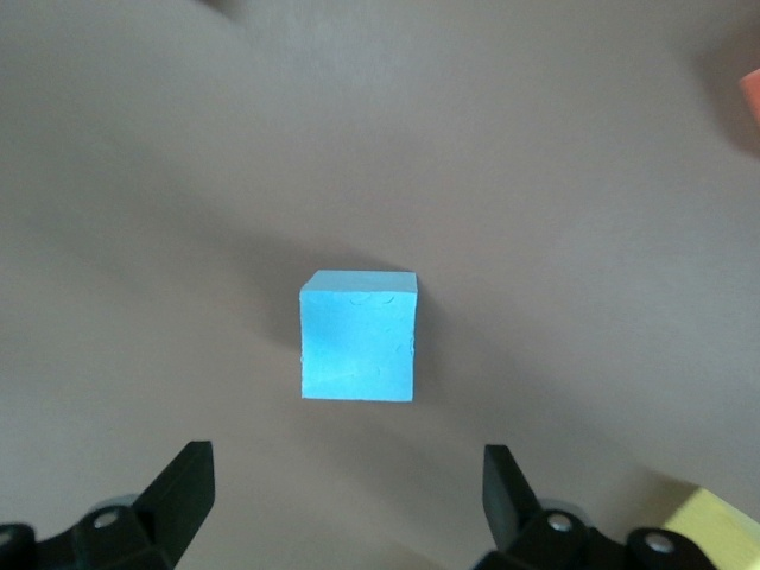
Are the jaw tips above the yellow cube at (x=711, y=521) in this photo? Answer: Yes
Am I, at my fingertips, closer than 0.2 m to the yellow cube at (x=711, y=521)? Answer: No
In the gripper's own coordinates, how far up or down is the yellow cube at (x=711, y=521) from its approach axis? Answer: Down 0.105 m
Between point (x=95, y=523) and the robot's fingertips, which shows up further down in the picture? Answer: Point (x=95, y=523)
